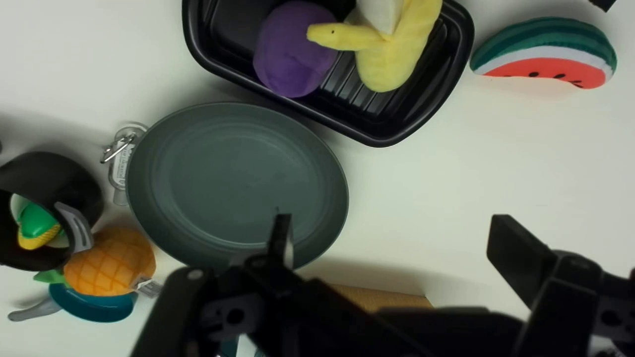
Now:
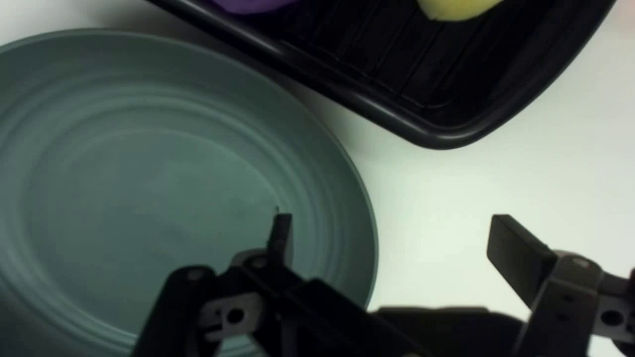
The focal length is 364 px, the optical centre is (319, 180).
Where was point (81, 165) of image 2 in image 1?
[198, 153]
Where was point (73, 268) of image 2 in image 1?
[191, 204]
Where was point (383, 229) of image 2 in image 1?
[355, 184]
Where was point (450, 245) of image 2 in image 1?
[393, 193]
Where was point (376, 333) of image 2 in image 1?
on the gripper
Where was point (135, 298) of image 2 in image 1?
[222, 220]
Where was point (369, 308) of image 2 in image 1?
[349, 227]
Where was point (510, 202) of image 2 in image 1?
[425, 170]
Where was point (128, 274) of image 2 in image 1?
[219, 207]
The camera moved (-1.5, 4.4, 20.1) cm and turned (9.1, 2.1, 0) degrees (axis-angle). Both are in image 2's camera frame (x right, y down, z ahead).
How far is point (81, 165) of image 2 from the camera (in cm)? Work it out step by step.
Same point in image 1: (198, 153)
Lens distortion: small
Without the rotation = (198, 153) rotated by (-9.1, -2.1, 0) degrees = (183, 211)
Disparity in x = 183 − 81 = 102 px
Pixels from centre = 183 − 319 = -136 px
Depth = (focal length × move right − pixels from centre × move ahead) / disparity = (364 × (-1.5) − (-136) × 20.1) / 102 = (-546 − (-2733.6)) / 102 = 2187.6 / 102 = 21.4 cm
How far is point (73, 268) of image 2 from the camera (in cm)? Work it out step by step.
Same point in image 1: (191, 204)
Lens distortion: small
Without the rotation = (191, 204) rotated by (-9.1, -2.1, 0) degrees = (173, 264)
Disparity in x = 173 − 73 = 100 px
Pixels from centre = 173 − 319 = -146 px
Depth = (focal length × move right − pixels from centre × move ahead) / disparity = (364 × (-1.5) − (-146) × 20.1) / 100 = (-546 − (-2934.6)) / 100 = 2388.6 / 100 = 23.9 cm
